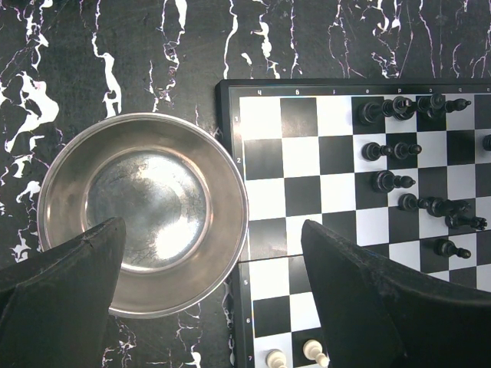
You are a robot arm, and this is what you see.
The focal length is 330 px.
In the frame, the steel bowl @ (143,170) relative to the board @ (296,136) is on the left.
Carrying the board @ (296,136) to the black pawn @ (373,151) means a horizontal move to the right in the frame.
